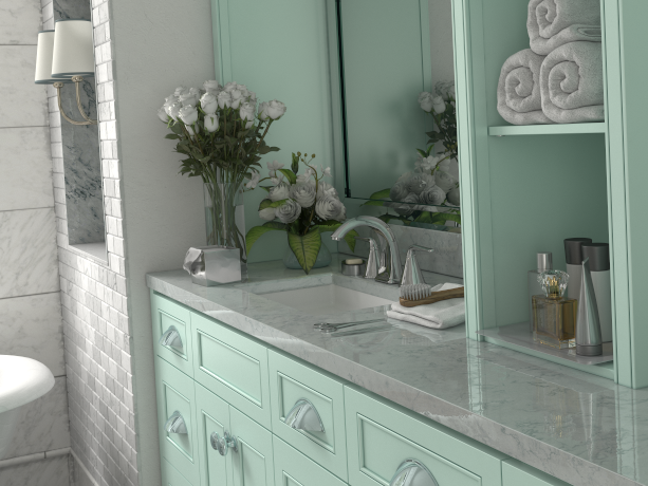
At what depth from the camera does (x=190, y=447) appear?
2996mm

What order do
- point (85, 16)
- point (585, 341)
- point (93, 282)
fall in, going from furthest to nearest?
point (85, 16), point (93, 282), point (585, 341)

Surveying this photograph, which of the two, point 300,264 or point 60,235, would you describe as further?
point 60,235

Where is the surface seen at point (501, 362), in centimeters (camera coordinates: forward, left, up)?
(181, -34, -23)

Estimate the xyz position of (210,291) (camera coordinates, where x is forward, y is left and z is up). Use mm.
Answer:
(2819, 336, -141)

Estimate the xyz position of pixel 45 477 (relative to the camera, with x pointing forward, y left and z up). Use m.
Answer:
(4.38, 1.26, -1.05)

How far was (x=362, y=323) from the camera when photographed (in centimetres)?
224

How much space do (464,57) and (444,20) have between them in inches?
33.8

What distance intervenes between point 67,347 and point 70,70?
1.44m

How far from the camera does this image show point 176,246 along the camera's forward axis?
3290mm

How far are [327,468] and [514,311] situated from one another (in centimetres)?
53

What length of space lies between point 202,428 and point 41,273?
1.75 metres

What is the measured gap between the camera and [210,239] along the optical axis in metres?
3.08

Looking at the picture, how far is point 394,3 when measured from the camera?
117 inches

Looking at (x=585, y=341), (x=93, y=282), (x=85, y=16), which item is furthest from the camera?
(x=85, y=16)

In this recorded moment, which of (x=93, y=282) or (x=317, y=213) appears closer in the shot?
(x=317, y=213)

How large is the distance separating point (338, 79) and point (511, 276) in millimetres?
1541

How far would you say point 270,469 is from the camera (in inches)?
93.6

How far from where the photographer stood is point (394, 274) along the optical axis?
109 inches

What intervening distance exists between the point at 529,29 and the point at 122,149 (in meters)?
1.74

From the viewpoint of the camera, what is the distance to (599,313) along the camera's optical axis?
6.02ft

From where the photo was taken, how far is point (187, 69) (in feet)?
10.7

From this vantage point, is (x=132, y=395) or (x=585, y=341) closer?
(x=585, y=341)
